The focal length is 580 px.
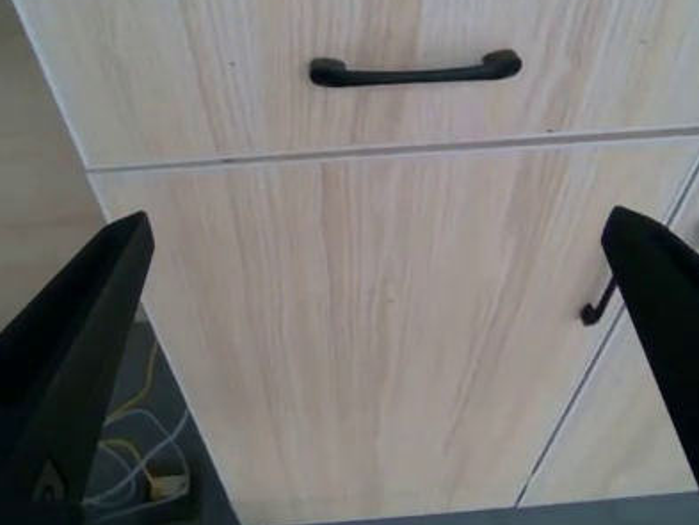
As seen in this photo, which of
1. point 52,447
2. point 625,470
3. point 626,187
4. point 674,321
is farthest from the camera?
point 625,470

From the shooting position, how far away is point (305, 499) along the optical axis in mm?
902

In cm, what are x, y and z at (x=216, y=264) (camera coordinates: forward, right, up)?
(45.3, -10.4, -0.1)

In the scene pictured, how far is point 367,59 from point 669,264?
26.0 cm

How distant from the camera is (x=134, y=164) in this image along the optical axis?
36.9 cm

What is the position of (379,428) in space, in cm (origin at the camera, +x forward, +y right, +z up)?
(72.5, 3.8, -20.6)

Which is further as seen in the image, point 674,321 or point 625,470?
point 625,470

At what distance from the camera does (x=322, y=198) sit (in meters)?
0.411

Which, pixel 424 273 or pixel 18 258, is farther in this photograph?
pixel 18 258

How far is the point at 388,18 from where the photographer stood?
31.3 cm

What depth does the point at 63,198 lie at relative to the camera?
103.4cm

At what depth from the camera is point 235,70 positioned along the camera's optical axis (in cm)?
32.6

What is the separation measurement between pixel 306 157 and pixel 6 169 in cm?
82.6

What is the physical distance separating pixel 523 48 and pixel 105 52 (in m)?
0.236

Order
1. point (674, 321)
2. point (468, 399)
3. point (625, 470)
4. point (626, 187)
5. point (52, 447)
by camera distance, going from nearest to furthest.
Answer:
point (52, 447)
point (674, 321)
point (626, 187)
point (468, 399)
point (625, 470)

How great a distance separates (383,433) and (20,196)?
30.31 inches

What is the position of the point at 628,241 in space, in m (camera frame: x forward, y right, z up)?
(0.116, 0.056, 0.004)

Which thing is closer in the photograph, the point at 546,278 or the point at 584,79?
the point at 584,79

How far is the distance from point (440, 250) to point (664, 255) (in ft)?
1.194

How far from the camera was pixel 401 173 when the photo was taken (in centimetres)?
40.0

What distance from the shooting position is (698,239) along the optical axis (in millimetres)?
503

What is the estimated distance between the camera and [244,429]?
69.1 cm

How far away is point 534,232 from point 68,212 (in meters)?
0.897
